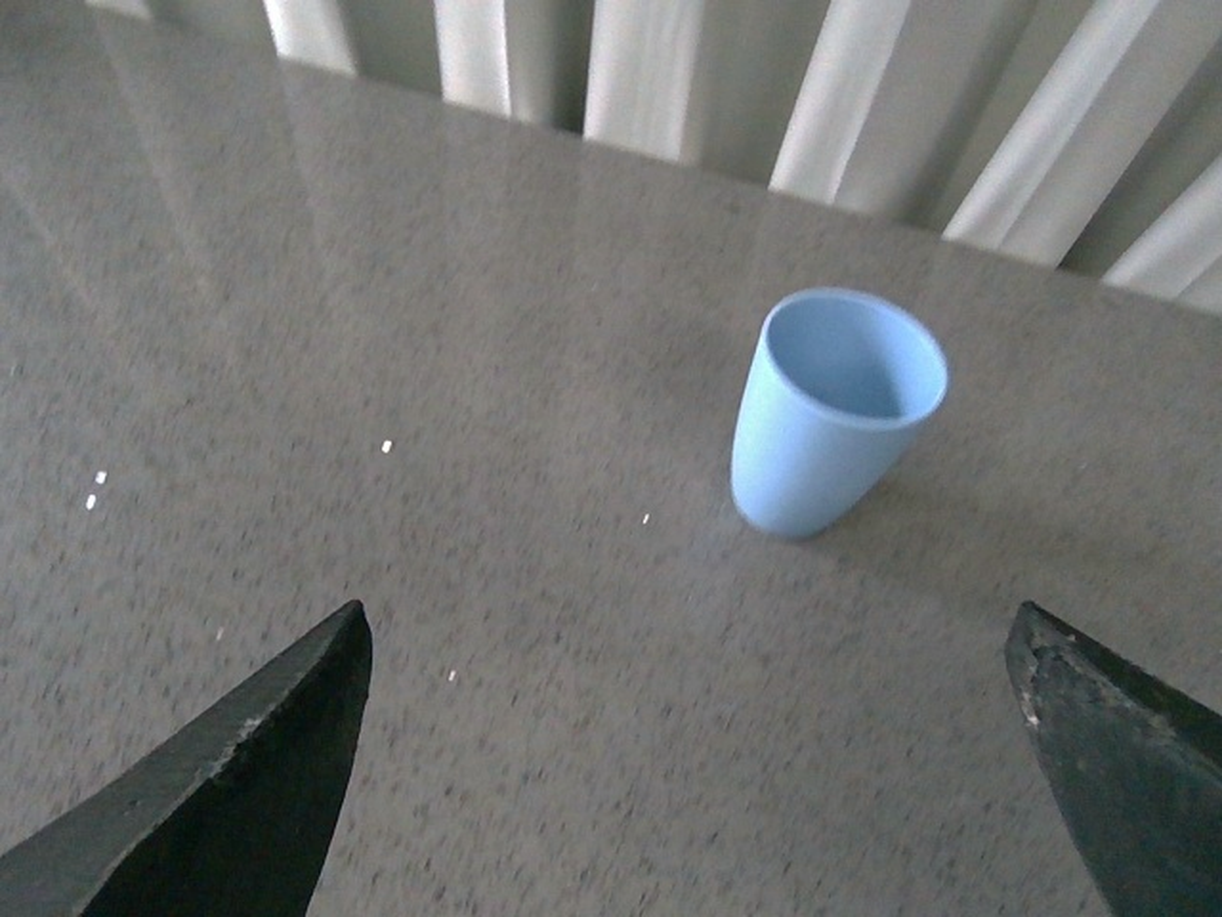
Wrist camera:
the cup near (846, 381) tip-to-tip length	4.6 inches
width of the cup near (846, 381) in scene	2.7 inches
